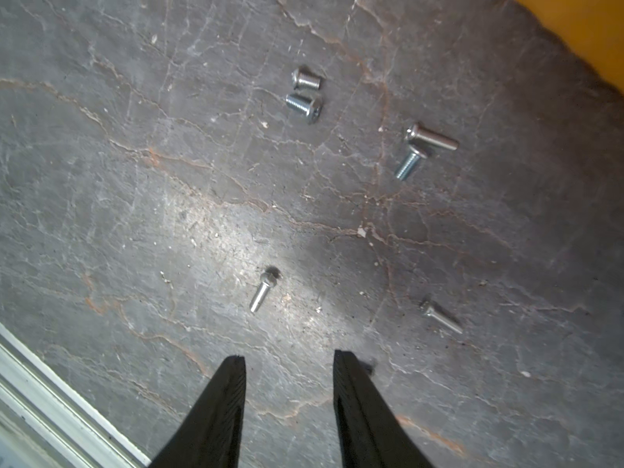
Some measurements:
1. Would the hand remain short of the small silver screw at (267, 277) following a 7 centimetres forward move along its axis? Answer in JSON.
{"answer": false}
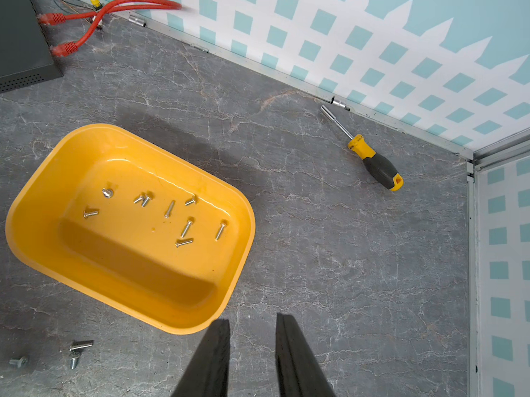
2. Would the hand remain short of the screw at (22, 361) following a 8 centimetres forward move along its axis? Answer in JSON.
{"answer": true}
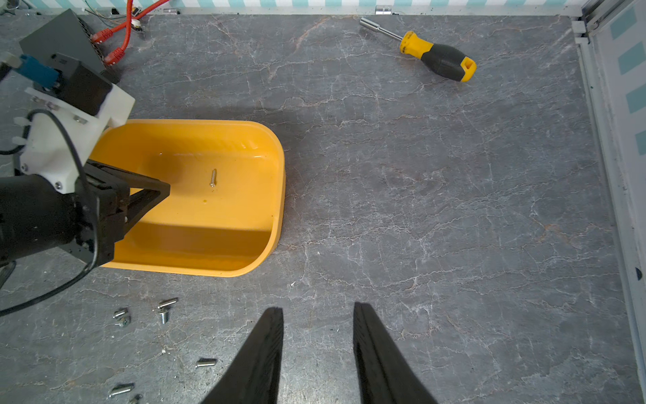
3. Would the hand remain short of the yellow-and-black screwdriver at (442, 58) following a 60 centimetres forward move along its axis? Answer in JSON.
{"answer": false}
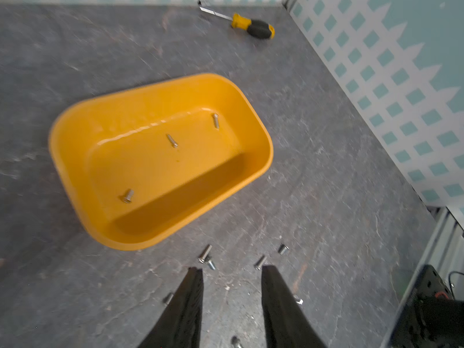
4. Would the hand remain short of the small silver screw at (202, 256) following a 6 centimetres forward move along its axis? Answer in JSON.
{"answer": true}
